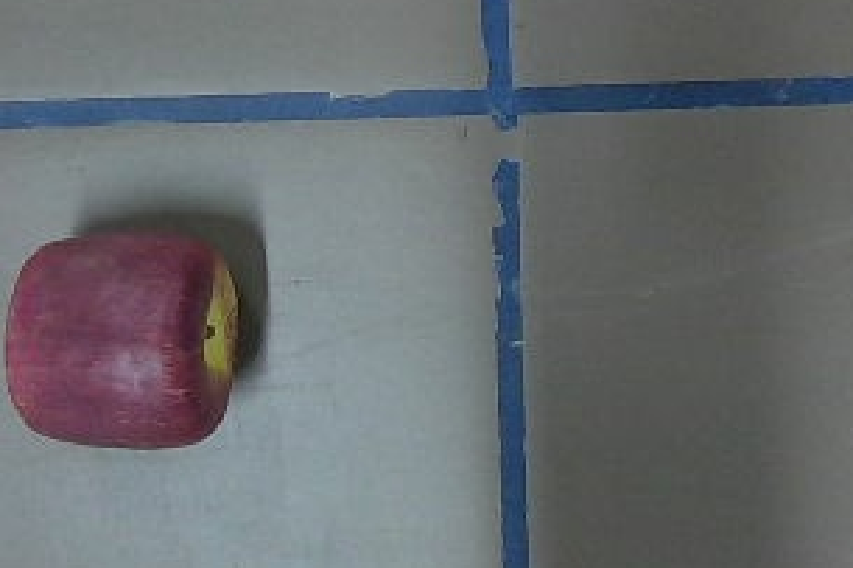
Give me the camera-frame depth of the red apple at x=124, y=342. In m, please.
0.427
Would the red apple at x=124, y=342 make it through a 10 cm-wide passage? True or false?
true
